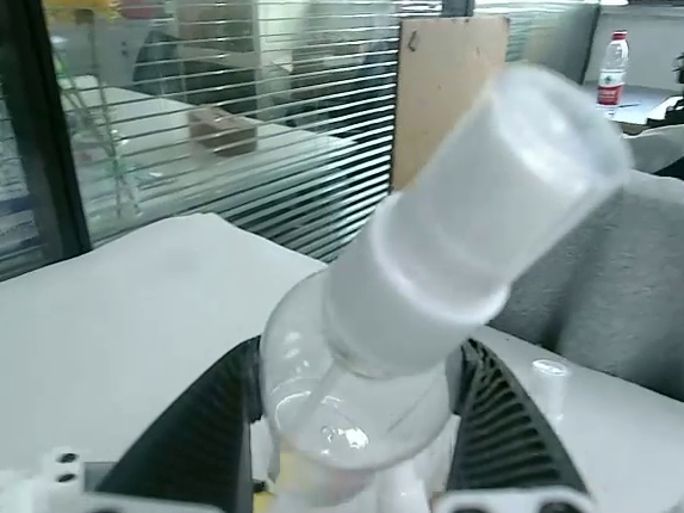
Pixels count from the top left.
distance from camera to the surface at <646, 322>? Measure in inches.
20.0
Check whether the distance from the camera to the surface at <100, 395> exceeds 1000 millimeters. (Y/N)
N
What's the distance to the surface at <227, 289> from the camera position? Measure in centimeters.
59.4
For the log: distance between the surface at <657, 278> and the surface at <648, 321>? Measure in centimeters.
4.4
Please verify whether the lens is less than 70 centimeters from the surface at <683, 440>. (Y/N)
Y
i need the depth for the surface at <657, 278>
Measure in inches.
19.5
